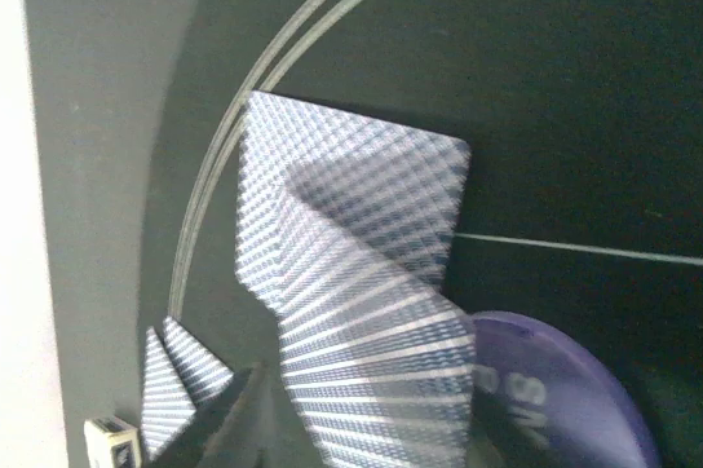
Q: Left of the end effector or right of it, where's the purple disc @ (558, 393)?
A: right
